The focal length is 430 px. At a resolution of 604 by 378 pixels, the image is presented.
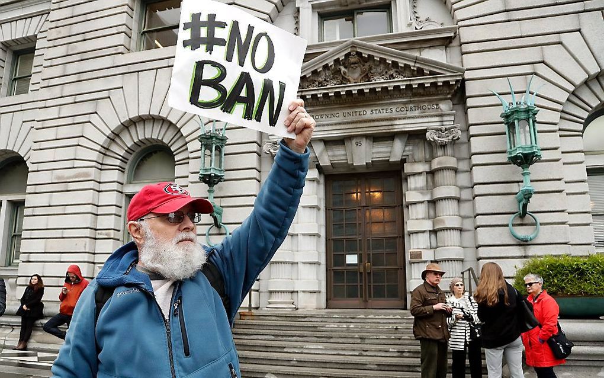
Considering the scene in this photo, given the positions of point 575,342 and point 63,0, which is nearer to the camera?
point 575,342

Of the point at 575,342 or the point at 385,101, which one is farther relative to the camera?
the point at 385,101

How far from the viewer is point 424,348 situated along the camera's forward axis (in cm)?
670

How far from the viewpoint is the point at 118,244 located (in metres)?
14.1

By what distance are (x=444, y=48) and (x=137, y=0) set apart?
36.2ft

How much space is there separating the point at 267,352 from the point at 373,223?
16.5 ft

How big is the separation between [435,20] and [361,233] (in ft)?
21.8

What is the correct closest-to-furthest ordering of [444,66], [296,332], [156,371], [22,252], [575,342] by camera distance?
[156,371] → [575,342] → [296,332] → [444,66] → [22,252]

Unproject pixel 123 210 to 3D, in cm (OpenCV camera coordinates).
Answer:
(-591, 70, 1427)

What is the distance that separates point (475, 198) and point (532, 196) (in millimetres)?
1265

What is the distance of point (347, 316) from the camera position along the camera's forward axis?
10.1 m

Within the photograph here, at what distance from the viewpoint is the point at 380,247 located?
12.1 meters

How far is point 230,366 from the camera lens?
2119 millimetres

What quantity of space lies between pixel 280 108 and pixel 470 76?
10.3 meters

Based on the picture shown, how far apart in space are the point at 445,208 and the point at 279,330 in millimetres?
5123

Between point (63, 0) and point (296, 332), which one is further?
point (63, 0)

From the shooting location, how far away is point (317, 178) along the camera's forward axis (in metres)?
12.4

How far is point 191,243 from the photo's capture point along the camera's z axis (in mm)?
2350

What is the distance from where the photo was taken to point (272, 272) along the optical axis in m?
11.9

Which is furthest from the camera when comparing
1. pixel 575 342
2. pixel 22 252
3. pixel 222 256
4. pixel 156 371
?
pixel 22 252

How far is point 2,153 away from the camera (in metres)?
16.1

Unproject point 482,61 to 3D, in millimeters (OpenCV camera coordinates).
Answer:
(4853, -3408, 11555)

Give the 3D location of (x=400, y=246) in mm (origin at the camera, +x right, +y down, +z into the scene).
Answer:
(2718, 1585, 11945)
